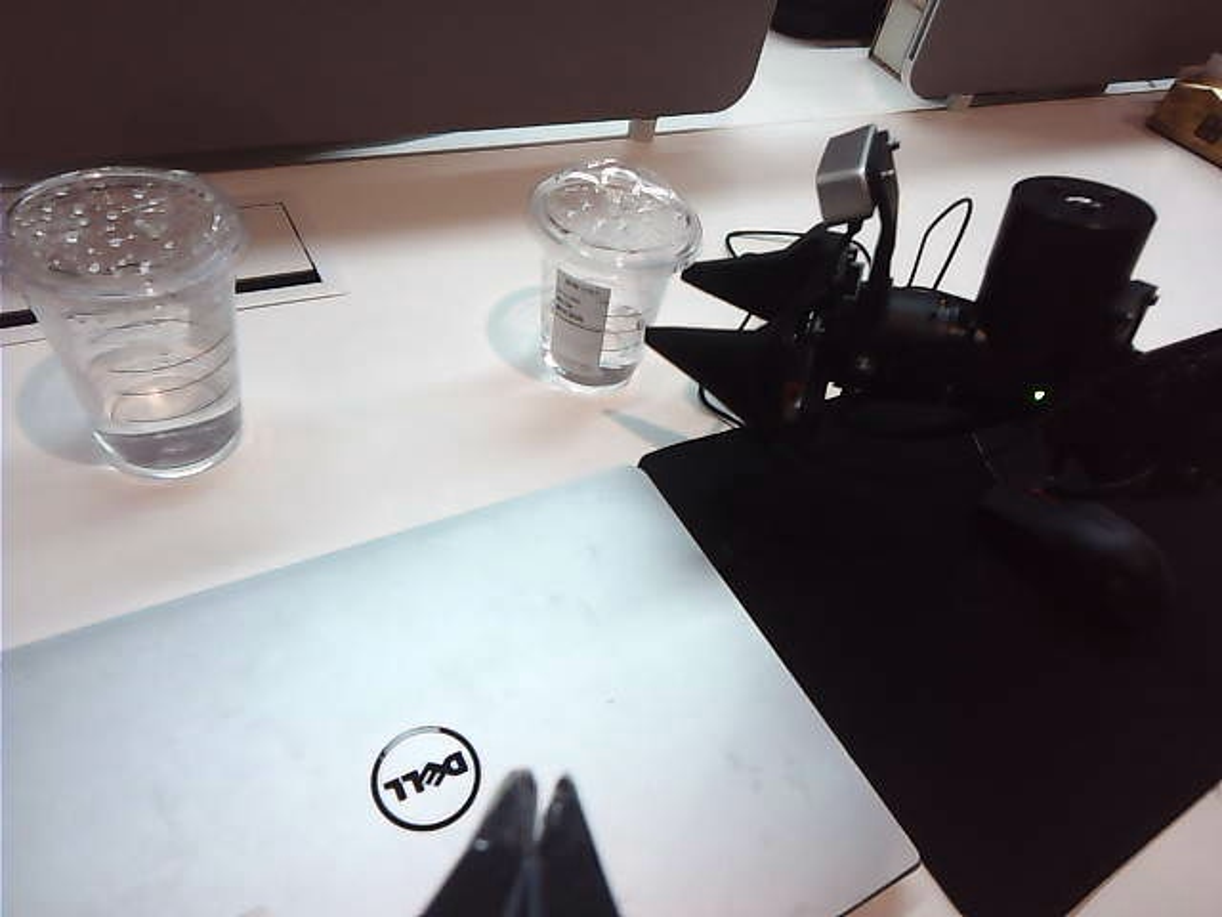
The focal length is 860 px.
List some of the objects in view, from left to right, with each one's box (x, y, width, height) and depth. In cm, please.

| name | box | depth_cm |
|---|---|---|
| grey desk divider panel | [0, 0, 773, 180] | 52.9 |
| silver laptop | [2, 468, 916, 449] | 33.8 |
| clear plastic cup | [4, 168, 240, 310] | 34.6 |
| clear plastic cup | [531, 159, 170, 233] | 46.5 |
| black mouse pad | [642, 430, 580, 487] | 41.0 |
| grey desk divider panel | [901, 0, 321, 97] | 88.6 |

